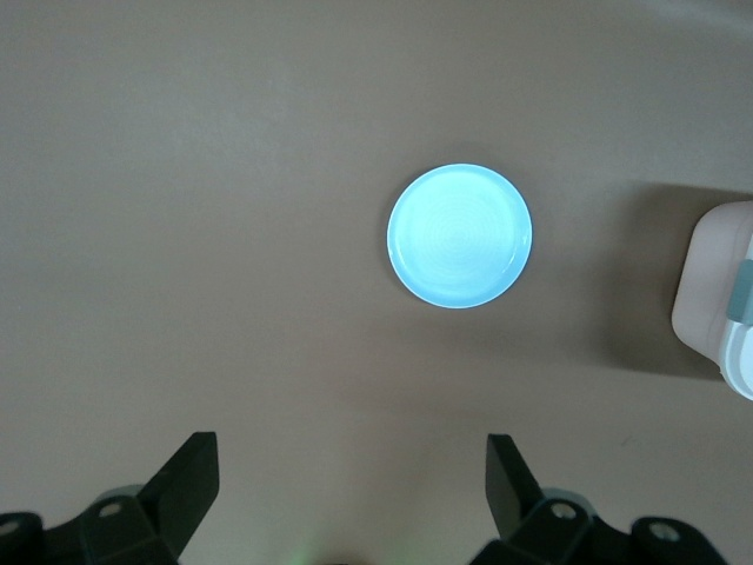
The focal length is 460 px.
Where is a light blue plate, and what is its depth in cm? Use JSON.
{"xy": [461, 230], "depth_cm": 59.8}
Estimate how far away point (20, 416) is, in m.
0.656
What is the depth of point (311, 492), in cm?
68.0
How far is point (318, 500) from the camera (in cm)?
68.3
